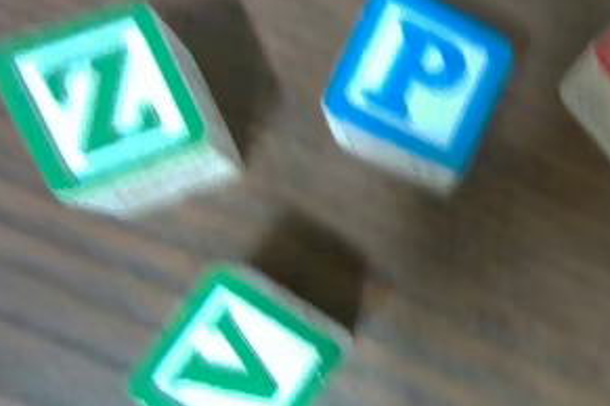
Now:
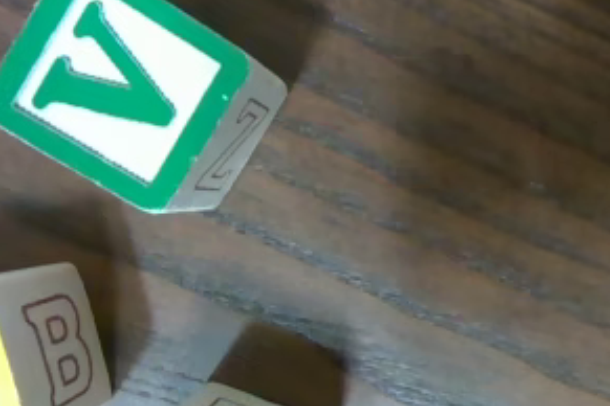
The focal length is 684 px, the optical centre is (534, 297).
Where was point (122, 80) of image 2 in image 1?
[240, 365]
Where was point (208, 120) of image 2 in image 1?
[303, 394]
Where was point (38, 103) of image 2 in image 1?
[172, 383]
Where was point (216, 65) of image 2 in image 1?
[315, 352]
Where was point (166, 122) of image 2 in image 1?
[269, 394]
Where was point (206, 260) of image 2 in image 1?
out of view
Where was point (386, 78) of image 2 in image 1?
[434, 330]
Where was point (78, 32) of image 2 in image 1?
[211, 329]
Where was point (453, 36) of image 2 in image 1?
[491, 296]
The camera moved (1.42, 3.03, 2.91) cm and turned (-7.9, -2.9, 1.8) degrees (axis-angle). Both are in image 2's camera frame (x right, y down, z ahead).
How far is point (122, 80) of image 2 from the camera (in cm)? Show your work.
Same point in image 1: (240, 365)
Lens distortion: small
Corrected for the turn = (240, 365) rotated by (7.9, 2.9, -1.8) degrees = (282, 278)
Parallax in y = 278 - 80 = 198 px
Pixels from centre = 278 - 297 = -19 px
Depth = (focal length · move down - pixels from centre · move ahead) / parallax = (684 · 3.03 - (-19) · 2.91) / 198 = (2072.52 - (-55.29)) / 198 = 2127.81 / 198 = 10.7 cm
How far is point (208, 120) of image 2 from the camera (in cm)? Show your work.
Same point in image 1: (303, 394)
Lens distortion: small
Corrected for the turn = (303, 394) rotated by (7.9, 2.9, -1.8) degrees = (345, 305)
Parallax in y = 305 - 120 = 185 px
Pixels from centre = 305 - 297 = 8 px
Depth = (focal length · move down - pixels from centre · move ahead) / parallax = (684 · 3.03 - 8 · 2.91) / 185 = (2072.52 - 23.28) / 185 = 2049.24 / 185 = 11.1 cm
